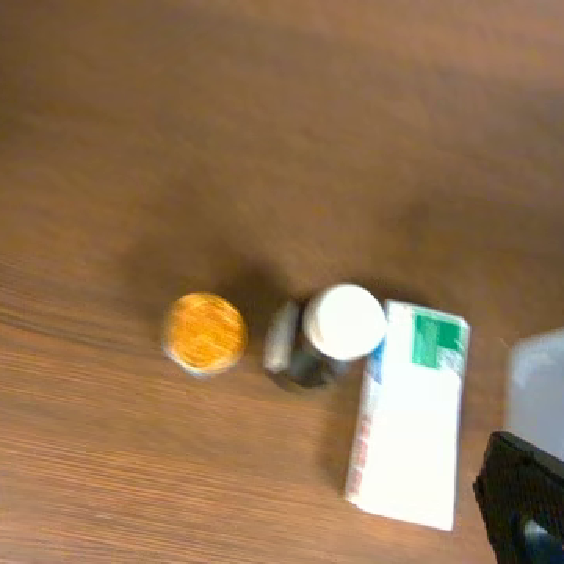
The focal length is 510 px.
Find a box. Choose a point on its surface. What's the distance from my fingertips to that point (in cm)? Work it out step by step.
Where the fingertips would meet: at (232, 463), depth ≈ 9.5 cm
Box: at (401, 470), depth ≈ 28.4 cm
Forward = object depth - fingertip depth = 28.4 - 9.5 = 18.9 cm
Right of the fingertips ≈ 9.3 cm
Down from the fingertips ≈ 7.1 cm
Distance = sqrt(forward^2 + right^2 + down^2) = sqrt(18.9^2 + 9.3^2 + 7.1^2) = 22.2 cm
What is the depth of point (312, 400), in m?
0.315
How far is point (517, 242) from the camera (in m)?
0.361
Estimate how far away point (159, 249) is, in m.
0.329
